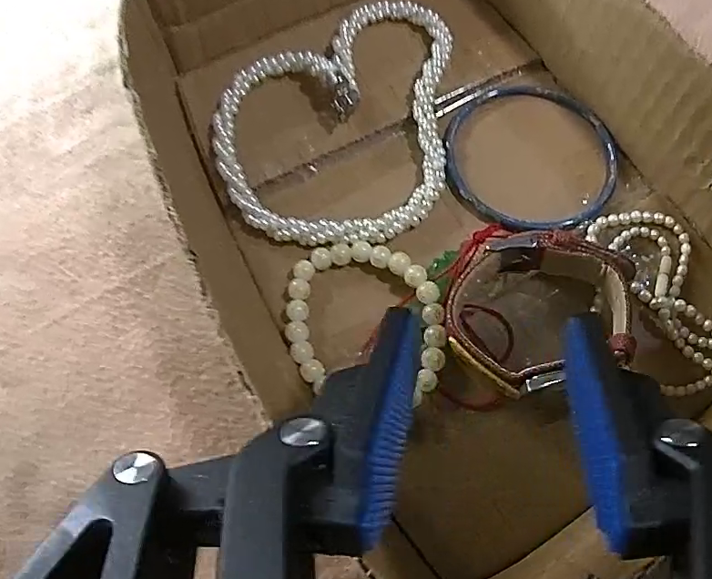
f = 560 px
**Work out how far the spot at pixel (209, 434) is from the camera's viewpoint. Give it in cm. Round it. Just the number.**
19

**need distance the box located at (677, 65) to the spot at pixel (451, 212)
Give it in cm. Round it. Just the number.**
10

